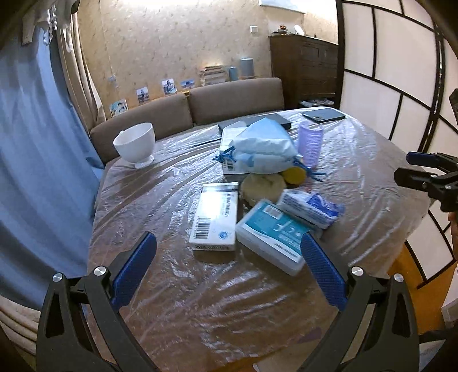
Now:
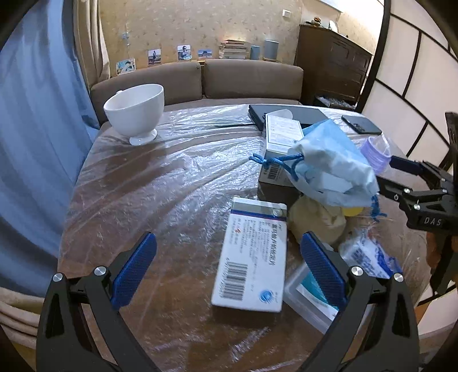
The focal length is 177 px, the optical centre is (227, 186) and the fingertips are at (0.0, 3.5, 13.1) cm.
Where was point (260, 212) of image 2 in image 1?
[219, 189]
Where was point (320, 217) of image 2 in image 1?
[261, 184]
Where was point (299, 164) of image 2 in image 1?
[237, 153]
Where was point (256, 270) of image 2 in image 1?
[215, 221]
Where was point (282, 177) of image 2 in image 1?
[236, 166]
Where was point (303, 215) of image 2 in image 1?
[248, 184]
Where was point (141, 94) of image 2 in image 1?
[137, 131]
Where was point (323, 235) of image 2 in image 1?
[264, 194]
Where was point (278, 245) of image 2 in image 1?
[231, 205]
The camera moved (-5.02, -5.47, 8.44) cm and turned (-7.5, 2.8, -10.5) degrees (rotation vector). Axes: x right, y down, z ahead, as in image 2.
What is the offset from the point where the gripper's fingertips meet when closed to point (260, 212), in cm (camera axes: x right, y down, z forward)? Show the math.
Match in image 1: (219, 189)
Lens distortion: small
Without the rotation = (219, 189) rotated by (7.5, -2.8, 10.5) degrees = (212, 164)
Shift in x = 212 - 260 = -48 px
Pixels from centre = 212 - 227 = -15 px
Depth = (focal length * move right - pixels from centre * move ahead) / shift = (177 * (-5.02) - (-15) * 8.44) / (-48) = (-888.54 - (-126.6)) / (-48) = -761.94 / (-48) = 15.9 cm
Right of the camera = (x - centre x) * depth / focal length = (260 - 227) * 15.9 / 177 = 3.0 cm
Down from the camera = (y - centre y) * depth / focal length = (212 - 186) * 15.9 / 177 = 2.3 cm
Offset = (right, down, depth) - fingertips = (3.0, 2.3, 15.9) - (0.0, 3.5, 13.1) = (3.0, -1.2, 2.8) cm
Would closing now pinch that exact spot? no
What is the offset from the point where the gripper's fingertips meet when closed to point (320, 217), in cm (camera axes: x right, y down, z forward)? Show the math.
Match in image 1: (261, 184)
Lens distortion: too large to triangulate
Estimated depth ~ 14.3 cm
Right of the camera ~ 8.4 cm
Down from the camera ~ 2.8 cm
Offset = (right, down, depth) - fingertips = (8.4, 2.8, 14.3) - (0.0, 3.5, 13.1) = (8.4, -0.7, 1.2) cm
Would closing now pinch that exact spot? no
